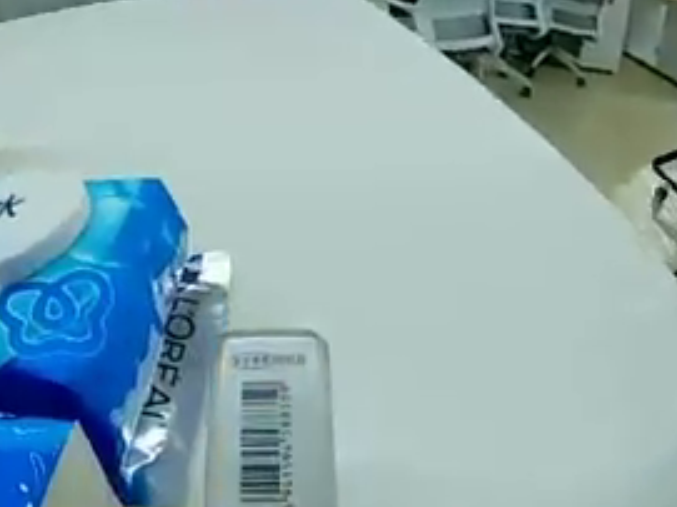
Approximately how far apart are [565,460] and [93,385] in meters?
0.159

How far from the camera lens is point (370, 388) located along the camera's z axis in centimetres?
19.0

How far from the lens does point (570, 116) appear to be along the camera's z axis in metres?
2.668

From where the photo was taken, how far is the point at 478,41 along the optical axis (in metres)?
2.054

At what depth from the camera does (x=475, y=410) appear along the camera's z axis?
7.30 inches

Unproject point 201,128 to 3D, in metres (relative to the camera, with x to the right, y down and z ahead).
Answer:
(-0.096, -0.091, 0.361)

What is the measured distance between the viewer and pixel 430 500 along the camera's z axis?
0.155 metres

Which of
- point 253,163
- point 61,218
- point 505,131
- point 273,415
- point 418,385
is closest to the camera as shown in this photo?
point 273,415

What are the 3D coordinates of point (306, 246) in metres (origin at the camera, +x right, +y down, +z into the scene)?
(-0.016, -0.004, 0.256)

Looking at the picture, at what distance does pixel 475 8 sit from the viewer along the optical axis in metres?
1.991

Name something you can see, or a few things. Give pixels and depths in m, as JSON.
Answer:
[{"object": "table", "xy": [463, 258], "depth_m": 0.257}]

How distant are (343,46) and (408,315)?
41.3 centimetres

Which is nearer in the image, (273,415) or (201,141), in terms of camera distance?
(273,415)

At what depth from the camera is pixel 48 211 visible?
14.8 centimetres

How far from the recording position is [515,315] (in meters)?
0.228

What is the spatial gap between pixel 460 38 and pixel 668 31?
2.851m

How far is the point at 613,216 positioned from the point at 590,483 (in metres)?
0.200

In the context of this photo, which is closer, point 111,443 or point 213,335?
point 111,443
